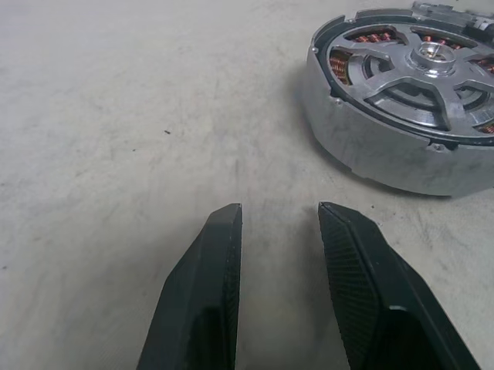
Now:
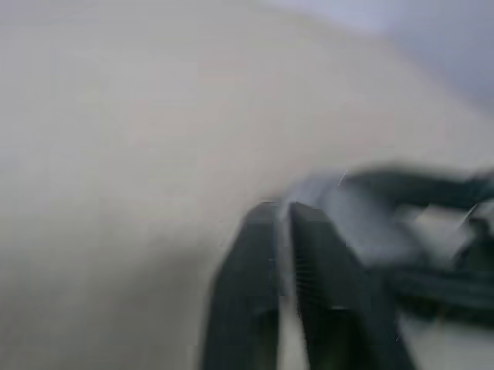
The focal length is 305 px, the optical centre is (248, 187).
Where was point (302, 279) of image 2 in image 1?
on the gripper
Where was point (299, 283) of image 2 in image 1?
on the gripper
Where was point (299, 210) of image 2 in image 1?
on the gripper
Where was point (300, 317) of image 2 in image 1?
on the gripper
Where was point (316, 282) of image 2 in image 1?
on the gripper
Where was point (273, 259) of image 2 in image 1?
on the gripper
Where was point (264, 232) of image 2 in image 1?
on the gripper
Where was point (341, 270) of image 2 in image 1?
on the gripper
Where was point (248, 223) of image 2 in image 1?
on the gripper
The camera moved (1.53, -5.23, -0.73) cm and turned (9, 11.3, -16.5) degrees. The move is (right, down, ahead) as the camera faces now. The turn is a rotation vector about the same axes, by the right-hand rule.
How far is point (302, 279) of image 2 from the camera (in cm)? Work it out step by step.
Match in image 1: it moves with the camera, so can't triangulate
Depth by eye ≈ 6.8 cm
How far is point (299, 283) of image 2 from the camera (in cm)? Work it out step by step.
Match in image 1: it moves with the camera, so can't triangulate
Depth by eye ≈ 7.0 cm
